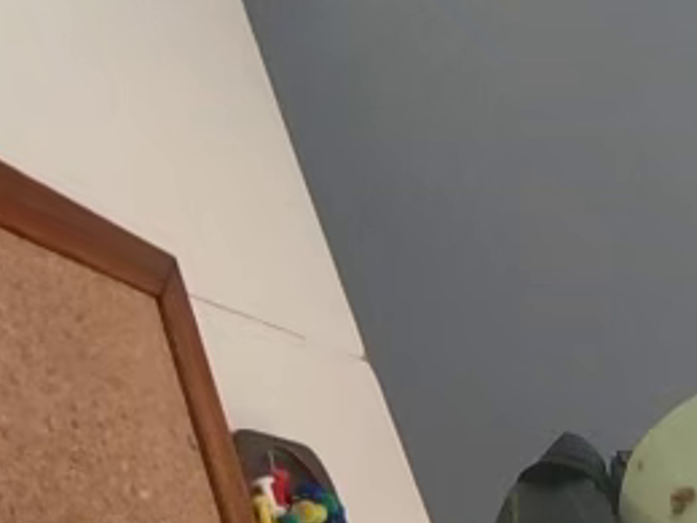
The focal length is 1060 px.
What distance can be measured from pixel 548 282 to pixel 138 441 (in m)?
0.461

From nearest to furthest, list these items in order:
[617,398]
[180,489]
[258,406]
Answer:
[180,489] → [258,406] → [617,398]

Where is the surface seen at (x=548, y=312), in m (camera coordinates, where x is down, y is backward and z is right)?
(0.035, -0.700, 0.133)

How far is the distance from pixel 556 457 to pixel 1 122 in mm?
258

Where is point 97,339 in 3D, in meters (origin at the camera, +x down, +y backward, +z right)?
(0.021, -0.288, -0.065)

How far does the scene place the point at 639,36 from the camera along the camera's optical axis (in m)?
0.693

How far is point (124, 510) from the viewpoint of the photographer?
25.9cm

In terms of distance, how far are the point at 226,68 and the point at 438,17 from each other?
0.205 meters

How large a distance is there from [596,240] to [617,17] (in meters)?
0.146

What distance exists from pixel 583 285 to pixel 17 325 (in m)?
0.499

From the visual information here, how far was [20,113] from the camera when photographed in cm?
32.8

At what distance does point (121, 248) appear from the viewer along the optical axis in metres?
0.323

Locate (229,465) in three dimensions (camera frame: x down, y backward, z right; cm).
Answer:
(6.2, -32.2, -3.6)

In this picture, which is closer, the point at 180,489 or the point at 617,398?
the point at 180,489

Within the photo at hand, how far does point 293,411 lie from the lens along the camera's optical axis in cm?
44.1

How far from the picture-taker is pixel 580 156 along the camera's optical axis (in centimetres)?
70.0

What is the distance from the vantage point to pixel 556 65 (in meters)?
0.706

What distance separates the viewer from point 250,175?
0.536 m

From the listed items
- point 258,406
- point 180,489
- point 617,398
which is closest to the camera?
point 180,489

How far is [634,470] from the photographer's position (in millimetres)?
79

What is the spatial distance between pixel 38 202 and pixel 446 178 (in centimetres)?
45.8
